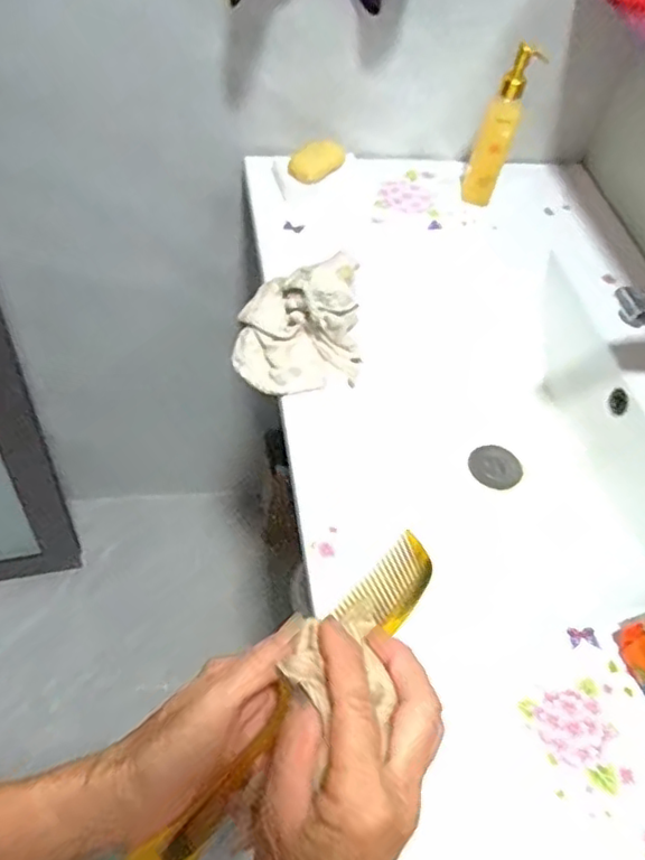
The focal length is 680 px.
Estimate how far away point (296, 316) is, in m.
0.61
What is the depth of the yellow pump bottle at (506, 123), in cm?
77.1
